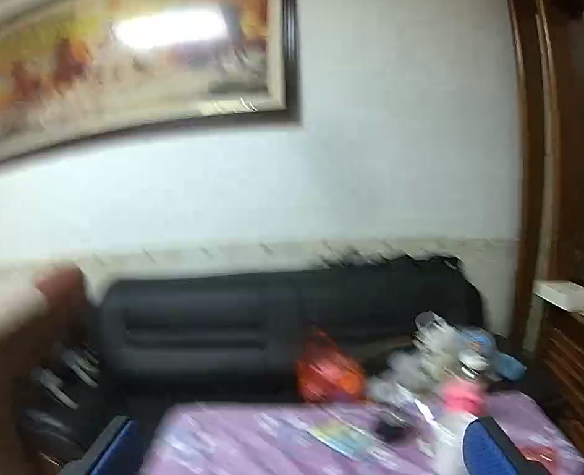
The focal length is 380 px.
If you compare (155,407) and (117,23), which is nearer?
(155,407)

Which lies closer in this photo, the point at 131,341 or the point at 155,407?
the point at 155,407

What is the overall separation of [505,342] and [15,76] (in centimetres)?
304.3

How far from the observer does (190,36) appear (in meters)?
1.677

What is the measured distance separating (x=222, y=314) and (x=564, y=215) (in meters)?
1.597

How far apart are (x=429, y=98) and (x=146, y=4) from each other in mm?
1543

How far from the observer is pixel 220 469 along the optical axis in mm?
621

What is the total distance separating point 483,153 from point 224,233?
1420 millimetres

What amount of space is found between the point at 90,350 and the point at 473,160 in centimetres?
212.6

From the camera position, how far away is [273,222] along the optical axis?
6.011 feet

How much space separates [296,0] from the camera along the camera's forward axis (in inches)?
66.13

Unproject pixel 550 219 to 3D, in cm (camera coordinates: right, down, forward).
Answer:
(117.2, -13.7, 145.5)

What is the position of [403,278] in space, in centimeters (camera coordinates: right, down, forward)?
(51.4, 17.8, 170.2)

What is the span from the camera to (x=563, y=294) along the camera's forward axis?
1238 mm

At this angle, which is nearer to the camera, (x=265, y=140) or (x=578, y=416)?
(x=578, y=416)

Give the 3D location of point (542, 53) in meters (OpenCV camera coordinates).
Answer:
(1.160, -0.954, 1.384)

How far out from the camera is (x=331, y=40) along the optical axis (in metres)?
1.719

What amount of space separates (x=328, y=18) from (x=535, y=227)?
144.3cm

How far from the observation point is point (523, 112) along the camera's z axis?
1.559 m

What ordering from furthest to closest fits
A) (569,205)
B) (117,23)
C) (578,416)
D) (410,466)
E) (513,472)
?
(117,23) > (569,205) > (578,416) > (410,466) > (513,472)

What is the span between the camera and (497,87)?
70.50 inches

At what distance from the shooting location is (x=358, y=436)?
71.2 centimetres

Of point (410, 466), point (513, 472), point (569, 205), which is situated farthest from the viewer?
point (569, 205)
